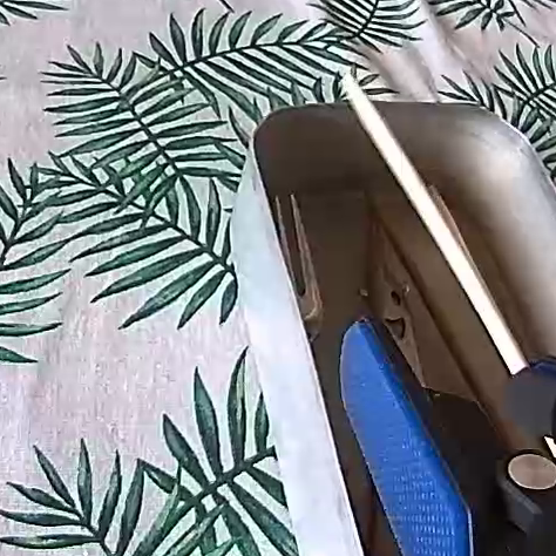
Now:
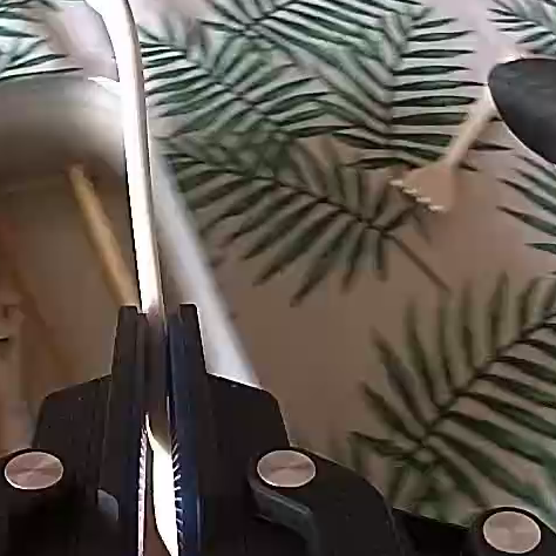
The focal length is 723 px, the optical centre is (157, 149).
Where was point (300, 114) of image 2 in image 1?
out of view
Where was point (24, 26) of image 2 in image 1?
[355, 58]
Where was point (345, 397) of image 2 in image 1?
out of view
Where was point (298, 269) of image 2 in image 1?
out of view
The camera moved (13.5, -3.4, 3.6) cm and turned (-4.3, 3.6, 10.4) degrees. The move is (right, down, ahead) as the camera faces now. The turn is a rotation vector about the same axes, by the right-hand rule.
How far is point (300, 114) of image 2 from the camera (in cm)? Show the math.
In image 1: out of view, so can't triangulate
Depth by eye ≈ 31.2 cm
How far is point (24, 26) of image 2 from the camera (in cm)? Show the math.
In image 1: (355, 58)
Lens distortion: too large to triangulate
Depth by eye ≈ 34.1 cm
